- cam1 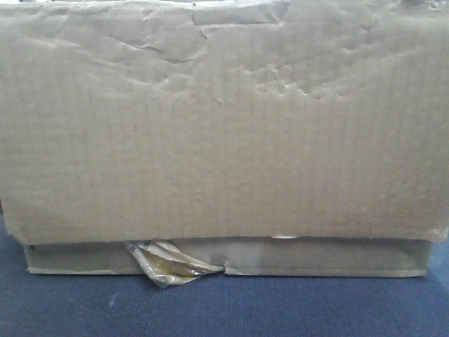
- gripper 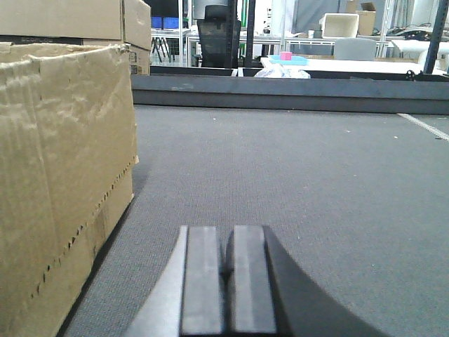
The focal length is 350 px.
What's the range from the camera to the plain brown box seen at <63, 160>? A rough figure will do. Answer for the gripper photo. 252 millimetres.
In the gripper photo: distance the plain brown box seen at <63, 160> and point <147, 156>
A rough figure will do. 362 millimetres.
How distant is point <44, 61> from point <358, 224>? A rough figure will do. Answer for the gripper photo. 367 millimetres.
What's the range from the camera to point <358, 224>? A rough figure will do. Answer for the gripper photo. 421 millimetres.
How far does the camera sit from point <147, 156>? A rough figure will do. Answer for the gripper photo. 613 millimetres.
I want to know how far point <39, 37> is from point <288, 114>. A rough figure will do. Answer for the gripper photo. 710 millimetres.
